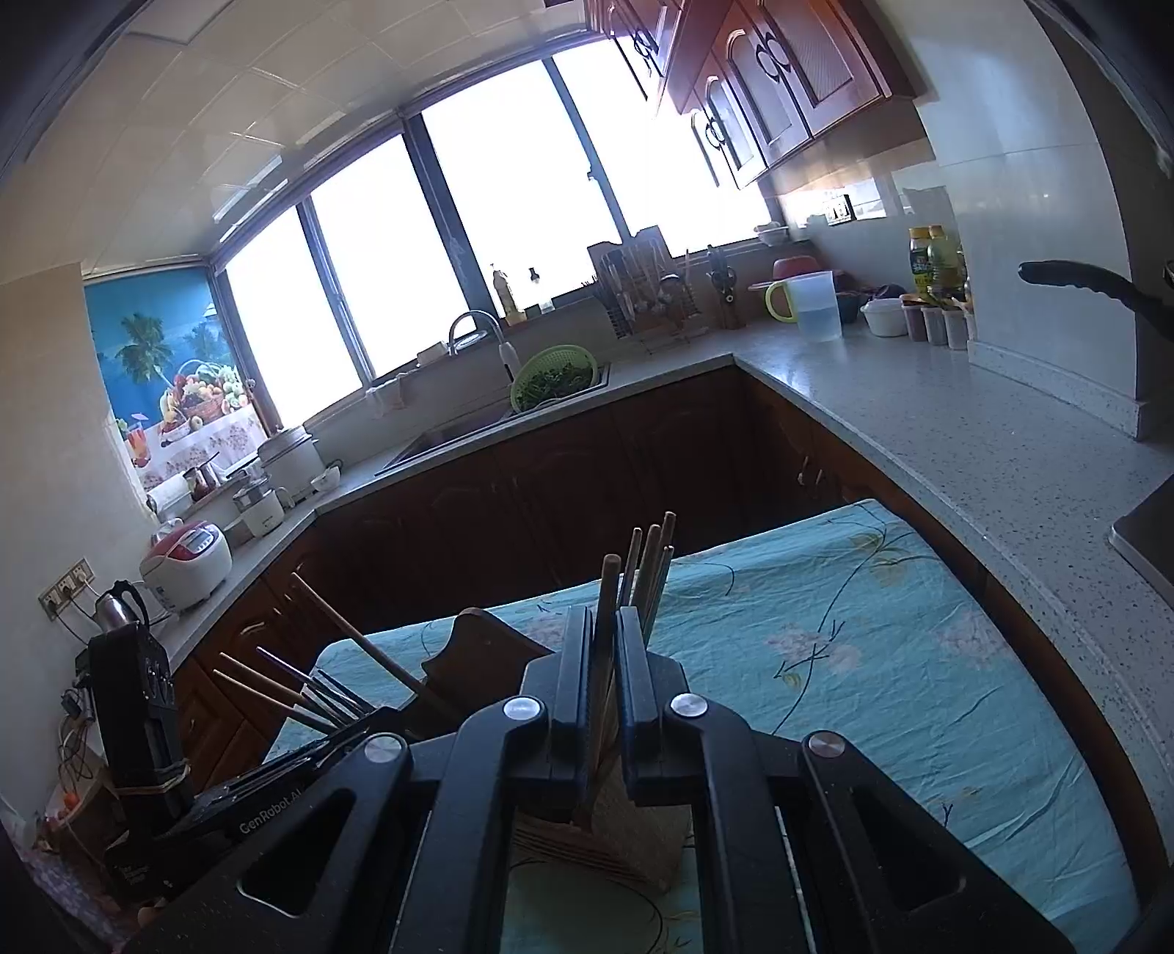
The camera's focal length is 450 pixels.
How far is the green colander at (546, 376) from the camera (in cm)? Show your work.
Real span ≈ 28.8 cm
Edge pixels: (510, 390), (596, 358)
Span in the image = √((596 - 510)² + (390 - 358)²) = 92 px
Distance = focal length × real span / span in the image = 450 × 28.8 / 92 = 140.9 cm
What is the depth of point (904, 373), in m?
0.566
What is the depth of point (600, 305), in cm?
147.9
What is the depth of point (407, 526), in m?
1.291
